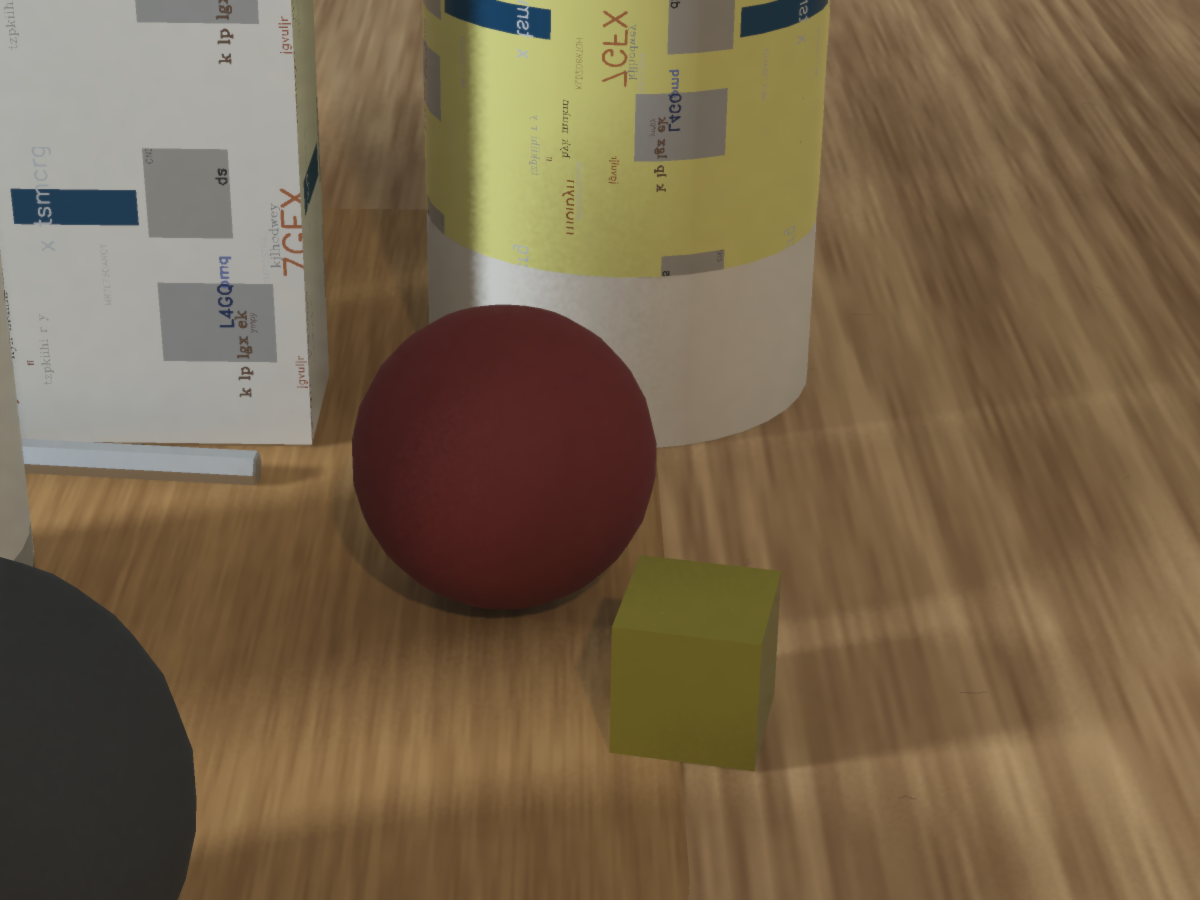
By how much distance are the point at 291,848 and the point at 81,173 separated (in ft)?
0.54

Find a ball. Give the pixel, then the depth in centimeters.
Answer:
(504, 456), 39.3 centimeters

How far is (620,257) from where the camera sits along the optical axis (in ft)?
1.54

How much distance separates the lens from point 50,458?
0.47m

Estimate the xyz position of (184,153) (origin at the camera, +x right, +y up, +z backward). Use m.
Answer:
(-0.084, 0.060, -0.456)

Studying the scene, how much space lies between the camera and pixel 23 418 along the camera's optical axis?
0.48 meters

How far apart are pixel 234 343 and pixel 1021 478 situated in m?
0.17

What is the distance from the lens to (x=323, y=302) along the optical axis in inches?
19.87

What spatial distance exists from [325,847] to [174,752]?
0.06 meters

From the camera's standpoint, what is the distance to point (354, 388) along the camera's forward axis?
514 millimetres

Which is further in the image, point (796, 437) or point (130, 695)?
point (796, 437)

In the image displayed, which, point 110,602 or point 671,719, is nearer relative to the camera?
point 671,719

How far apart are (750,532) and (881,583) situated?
0.03 meters

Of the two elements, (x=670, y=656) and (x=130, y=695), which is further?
(x=670, y=656)

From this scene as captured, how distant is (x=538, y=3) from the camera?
0.45 meters

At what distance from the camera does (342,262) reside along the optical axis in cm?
58.2

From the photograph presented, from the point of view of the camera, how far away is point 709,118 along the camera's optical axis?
0.46 metres

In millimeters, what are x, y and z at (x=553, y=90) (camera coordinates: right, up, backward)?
(-9, 72, -455)
